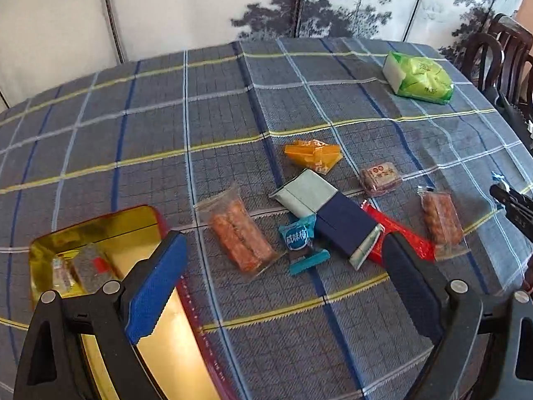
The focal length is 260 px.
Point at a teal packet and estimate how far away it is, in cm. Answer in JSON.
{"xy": [299, 241], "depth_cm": 23.0}
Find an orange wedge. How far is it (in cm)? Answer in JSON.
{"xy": [312, 155], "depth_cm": 28.8}
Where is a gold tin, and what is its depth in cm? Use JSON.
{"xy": [120, 237], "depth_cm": 22.8}
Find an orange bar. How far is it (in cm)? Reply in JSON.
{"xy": [237, 237], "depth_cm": 23.5}
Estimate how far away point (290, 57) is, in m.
0.470
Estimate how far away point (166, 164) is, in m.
0.294
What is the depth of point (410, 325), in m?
0.202
